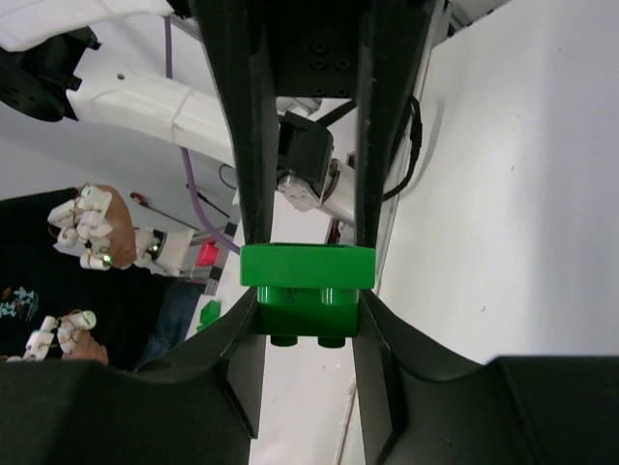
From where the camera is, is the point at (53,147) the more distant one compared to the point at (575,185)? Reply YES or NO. YES
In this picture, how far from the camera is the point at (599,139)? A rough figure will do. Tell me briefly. Roughly 0.30 m from the viewpoint.
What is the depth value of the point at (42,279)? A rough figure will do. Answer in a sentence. That's 0.98 m.
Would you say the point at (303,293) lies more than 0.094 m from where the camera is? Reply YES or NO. YES
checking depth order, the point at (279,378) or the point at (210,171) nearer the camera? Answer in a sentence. The point at (279,378) is nearer the lens.
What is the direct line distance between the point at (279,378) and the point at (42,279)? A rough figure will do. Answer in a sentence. I'd say 0.81 m.
